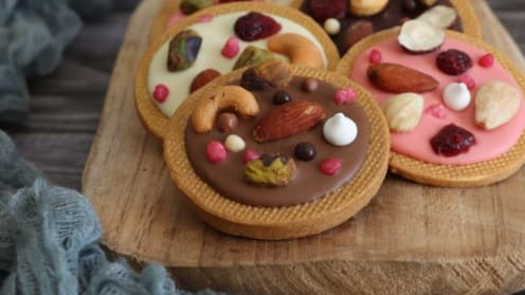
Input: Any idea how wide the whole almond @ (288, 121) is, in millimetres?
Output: To grasp the whole almond @ (288, 121), the gripper must open about 10mm.
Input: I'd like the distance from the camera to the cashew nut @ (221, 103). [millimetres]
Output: From where the picture was taken, the cashew nut @ (221, 103) is about 448mm away.
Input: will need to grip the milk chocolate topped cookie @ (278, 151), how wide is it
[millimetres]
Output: Measured across, the milk chocolate topped cookie @ (278, 151) comes to 69mm.
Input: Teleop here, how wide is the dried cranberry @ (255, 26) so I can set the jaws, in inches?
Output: In reality, the dried cranberry @ (255, 26) is 0.4in wide.
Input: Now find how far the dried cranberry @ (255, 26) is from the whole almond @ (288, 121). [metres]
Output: The distance from the whole almond @ (288, 121) to the dried cranberry @ (255, 26) is 0.053m.
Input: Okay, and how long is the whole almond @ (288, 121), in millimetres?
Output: The actual length of the whole almond @ (288, 121) is close to 23mm.
